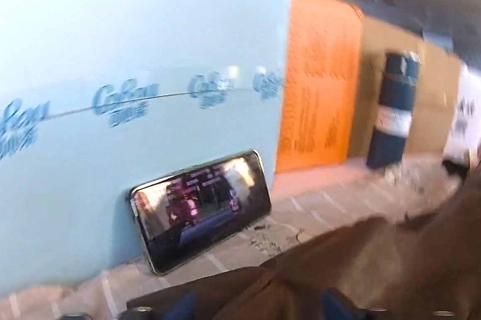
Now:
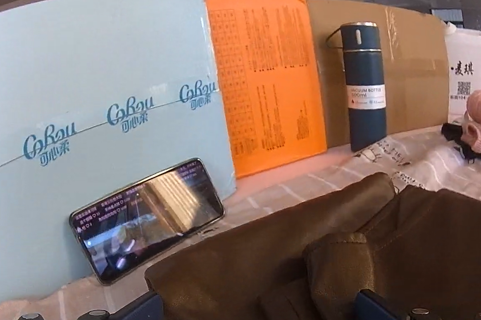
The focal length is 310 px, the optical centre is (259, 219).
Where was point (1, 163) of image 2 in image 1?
[62, 112]
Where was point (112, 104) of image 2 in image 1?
[196, 75]
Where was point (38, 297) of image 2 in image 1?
[73, 283]
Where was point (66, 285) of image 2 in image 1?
[107, 270]
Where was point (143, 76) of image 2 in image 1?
[229, 54]
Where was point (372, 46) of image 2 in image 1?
[411, 76]
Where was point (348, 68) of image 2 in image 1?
[385, 90]
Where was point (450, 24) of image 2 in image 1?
[464, 65]
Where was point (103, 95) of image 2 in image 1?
[190, 62]
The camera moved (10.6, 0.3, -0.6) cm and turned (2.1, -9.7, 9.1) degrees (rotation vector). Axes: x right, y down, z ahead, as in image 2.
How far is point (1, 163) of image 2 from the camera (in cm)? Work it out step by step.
In image 1: (62, 112)
Lens distortion: too large to triangulate
Depth ≈ 18.1 cm
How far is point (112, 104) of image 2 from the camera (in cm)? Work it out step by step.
In image 1: (196, 75)
Lens distortion: too large to triangulate
Depth ≈ 24.7 cm
